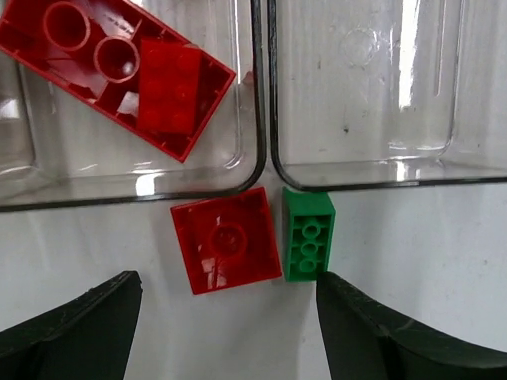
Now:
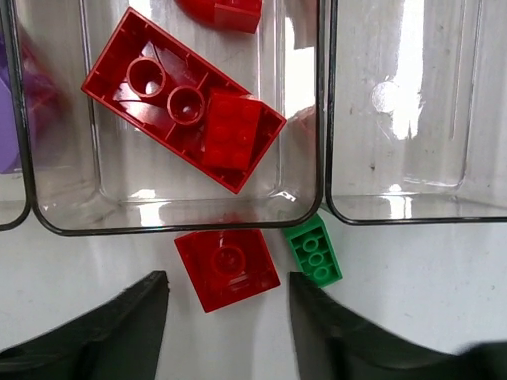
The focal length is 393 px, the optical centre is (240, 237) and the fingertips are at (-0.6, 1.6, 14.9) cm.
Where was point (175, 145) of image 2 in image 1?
[108, 108]
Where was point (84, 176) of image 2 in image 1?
[16, 150]
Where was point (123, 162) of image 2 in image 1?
[61, 133]
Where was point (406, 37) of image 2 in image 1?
out of view
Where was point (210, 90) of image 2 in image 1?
[140, 39]
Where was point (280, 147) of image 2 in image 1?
[238, 109]
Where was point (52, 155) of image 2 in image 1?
out of view
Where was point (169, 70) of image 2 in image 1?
[96, 17]
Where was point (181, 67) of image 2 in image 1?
[112, 15]
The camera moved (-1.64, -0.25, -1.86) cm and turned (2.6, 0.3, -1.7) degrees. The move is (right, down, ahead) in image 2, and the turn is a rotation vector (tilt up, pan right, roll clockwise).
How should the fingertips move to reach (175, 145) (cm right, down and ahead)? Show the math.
Match in image 1: (108, 108)
Lens distortion: small
With the camera's turn undone = (108, 108) rotated by (-2.6, -0.3, 1.7) degrees = (111, 123)
Parallax in x = 111 - 175 = -64 px
Pixels from centre = 111 - 240 = -129 px
Depth = (focal length * move right - pixels from centre * move ahead) / parallax = (393 * (-1.64) - (-129) * (-1.86)) / (-64) = (-644.52 - 239.94) / (-64) = -884.46 / (-64) = 13.8 cm
Right of the camera = (x - centre x) * depth / focal length = (175 - 240) * 13.8 / 393 = -2.3 cm
Down from the camera = (y - centre y) * depth / focal length = (145 - 237) * 13.8 / 393 = -3.2 cm
Offset = (right, down, depth) - fingertips = (-2.3, -3.2, 13.8) - (-0.6, 1.6, 14.9) = (-1.7, -4.8, -1.1) cm
Would the fingertips close on that exact spot? no
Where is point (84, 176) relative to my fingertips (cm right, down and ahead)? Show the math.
Match in image 1: (16, 150)
Lens distortion: small
With the camera's turn undone = (16, 150) rotated by (-2.6, -0.3, 1.7) degrees = (18, 162)
Parallax in x = 18 - 84 = -66 px
Pixels from centre = 18 - 240 = -222 px
Depth = (focal length * move right - pixels from centre * move ahead) / parallax = (393 * (-1.64) - (-222) * (-1.86)) / (-66) = (-644.52 - 412.92) / (-66) = -1057.44 / (-66) = 16.0 cm
Right of the camera = (x - centre x) * depth / focal length = (84 - 240) * 16.0 / 393 = -6.4 cm
Down from the camera = (y - centre y) * depth / focal length = (176 - 237) * 16.0 / 393 = -2.5 cm
Offset = (right, down, depth) - fingertips = (-6.4, -2.5, 16.0) - (-0.6, 1.6, 14.9) = (-5.8, -4.1, 1.1) cm
Would the fingertips close on that exact spot? no
